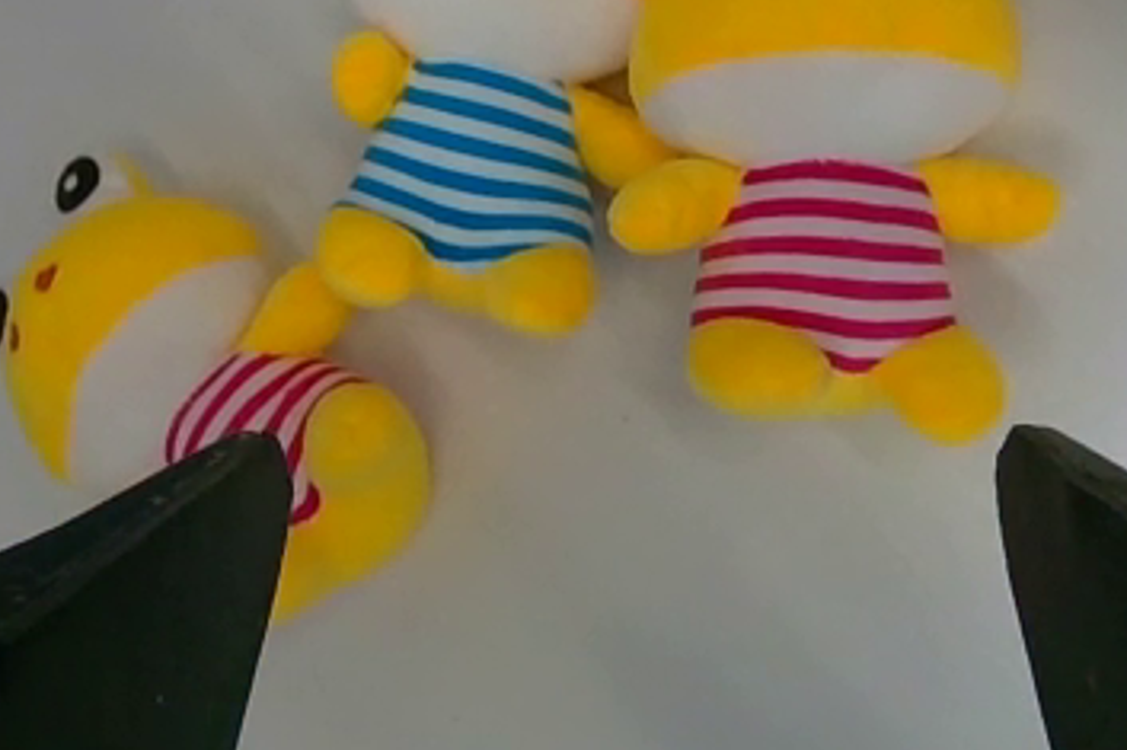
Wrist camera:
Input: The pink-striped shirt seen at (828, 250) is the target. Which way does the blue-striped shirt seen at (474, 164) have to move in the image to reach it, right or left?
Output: right
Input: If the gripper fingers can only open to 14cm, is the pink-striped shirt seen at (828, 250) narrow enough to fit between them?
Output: Yes
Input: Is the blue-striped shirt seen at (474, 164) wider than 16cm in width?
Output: No
